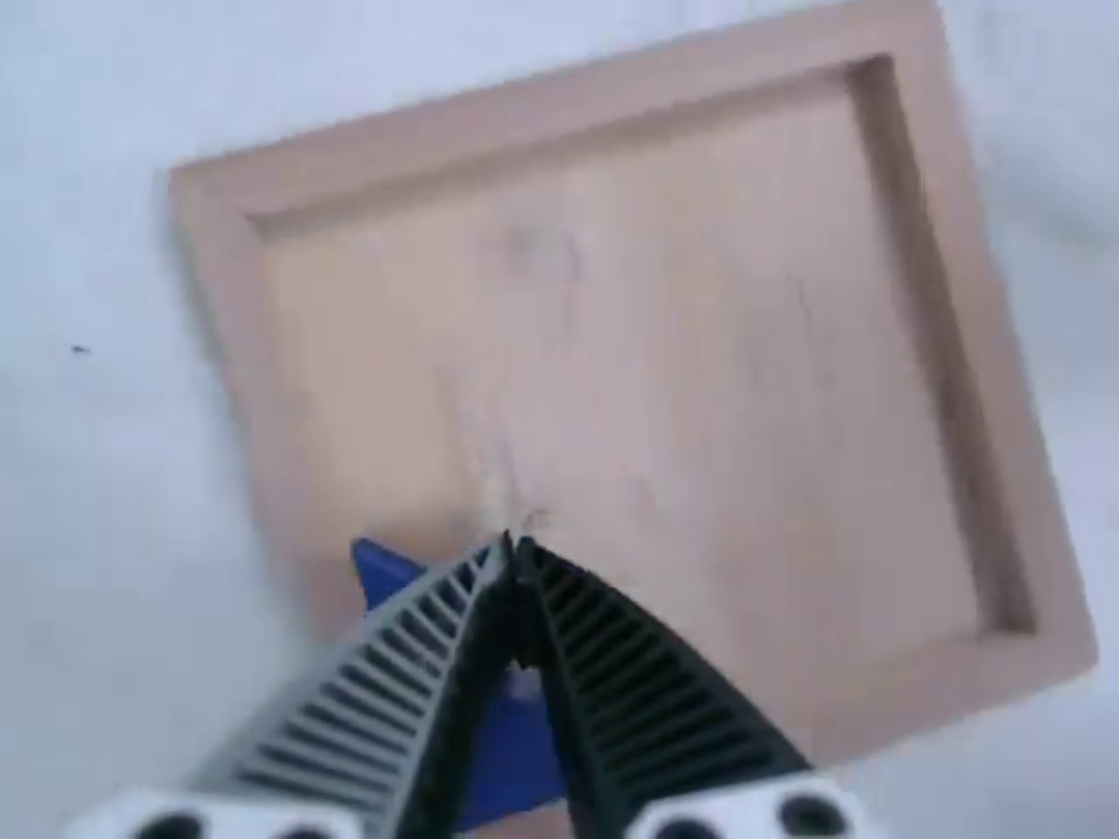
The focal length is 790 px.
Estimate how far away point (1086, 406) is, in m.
0.142
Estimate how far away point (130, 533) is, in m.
0.124
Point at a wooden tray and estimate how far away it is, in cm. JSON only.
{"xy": [658, 310], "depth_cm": 13.2}
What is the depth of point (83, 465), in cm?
12.3
